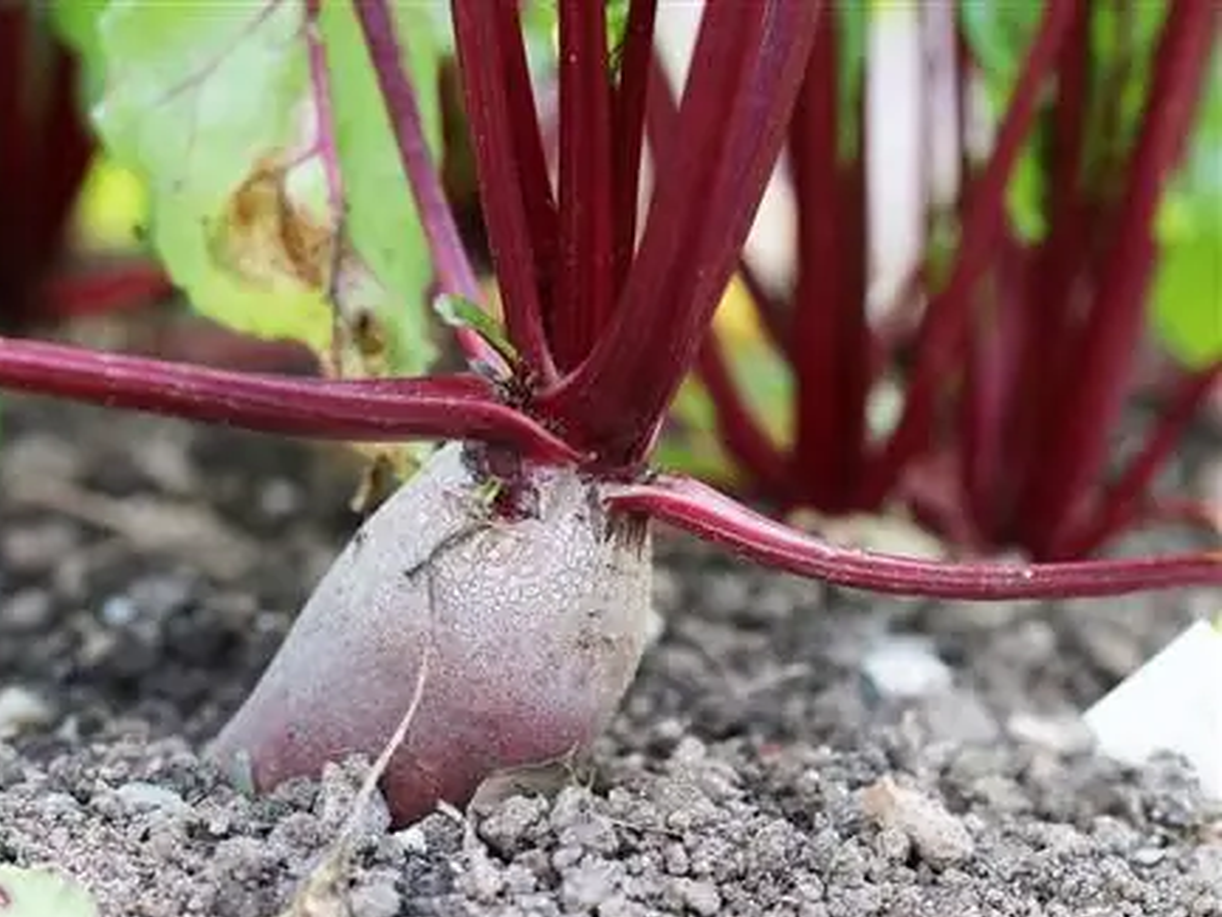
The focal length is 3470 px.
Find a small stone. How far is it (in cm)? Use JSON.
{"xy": [918, 822], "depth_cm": 54.6}
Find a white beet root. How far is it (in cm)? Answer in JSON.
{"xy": [472, 627], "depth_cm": 53.4}
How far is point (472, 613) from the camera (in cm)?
53.4
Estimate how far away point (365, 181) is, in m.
0.62
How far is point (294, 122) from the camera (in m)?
0.62
